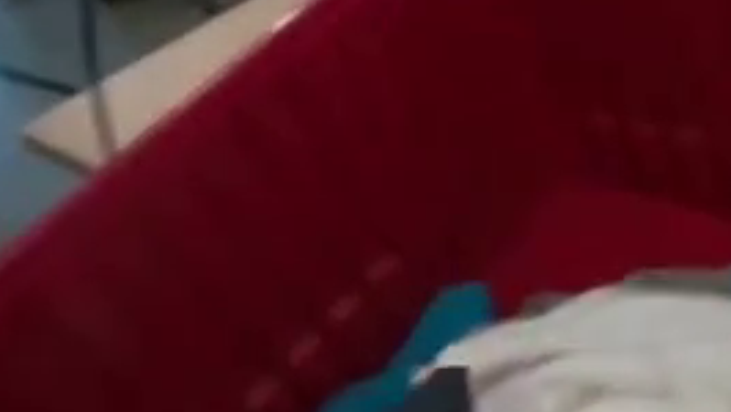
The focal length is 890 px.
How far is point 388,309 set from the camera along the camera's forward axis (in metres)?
0.524

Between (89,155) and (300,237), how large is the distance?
56.6 cm

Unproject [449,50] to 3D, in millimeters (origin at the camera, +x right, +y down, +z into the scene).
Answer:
(51, -91, 528)

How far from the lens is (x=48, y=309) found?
0.408 m

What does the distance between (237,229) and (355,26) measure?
12.5cm

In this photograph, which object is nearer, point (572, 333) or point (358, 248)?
point (572, 333)

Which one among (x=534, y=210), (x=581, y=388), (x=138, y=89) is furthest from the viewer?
(x=138, y=89)

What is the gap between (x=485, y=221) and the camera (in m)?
0.563

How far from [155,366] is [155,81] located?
70.3 centimetres

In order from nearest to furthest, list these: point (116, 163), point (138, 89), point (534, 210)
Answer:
1. point (116, 163)
2. point (534, 210)
3. point (138, 89)

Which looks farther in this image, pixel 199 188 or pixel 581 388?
pixel 199 188

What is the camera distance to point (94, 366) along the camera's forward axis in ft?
1.385

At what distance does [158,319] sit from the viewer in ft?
1.443

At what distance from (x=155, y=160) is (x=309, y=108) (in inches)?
3.41

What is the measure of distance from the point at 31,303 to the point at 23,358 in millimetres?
23

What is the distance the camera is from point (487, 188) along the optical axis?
22.12 inches

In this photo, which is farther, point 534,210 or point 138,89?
point 138,89

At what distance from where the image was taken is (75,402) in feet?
1.371

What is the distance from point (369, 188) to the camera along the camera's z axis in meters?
0.510

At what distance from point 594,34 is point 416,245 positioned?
161mm

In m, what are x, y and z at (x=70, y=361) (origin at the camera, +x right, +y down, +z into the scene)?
(-0.125, 0.068, 0.415)

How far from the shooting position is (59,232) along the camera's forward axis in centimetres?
41.0

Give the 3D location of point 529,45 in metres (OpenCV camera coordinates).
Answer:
(0.102, -0.099, 0.546)
